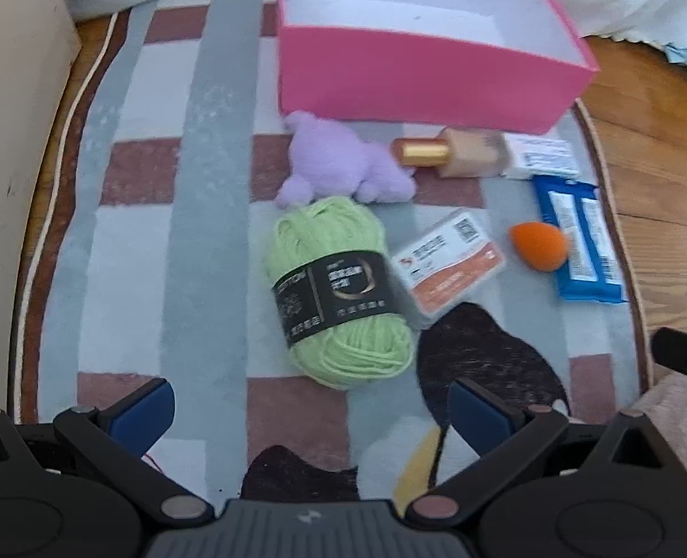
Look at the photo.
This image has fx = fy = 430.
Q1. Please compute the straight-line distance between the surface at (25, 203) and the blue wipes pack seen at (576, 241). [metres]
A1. around 0.492 metres

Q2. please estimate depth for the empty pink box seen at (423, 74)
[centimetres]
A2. around 30.9 centimetres

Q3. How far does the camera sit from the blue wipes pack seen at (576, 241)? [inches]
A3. around 13.8 inches

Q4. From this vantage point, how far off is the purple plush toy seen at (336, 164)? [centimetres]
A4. around 32.2 centimetres

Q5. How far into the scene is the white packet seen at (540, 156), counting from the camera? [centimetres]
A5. around 37.5 centimetres

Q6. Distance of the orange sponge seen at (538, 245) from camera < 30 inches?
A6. yep

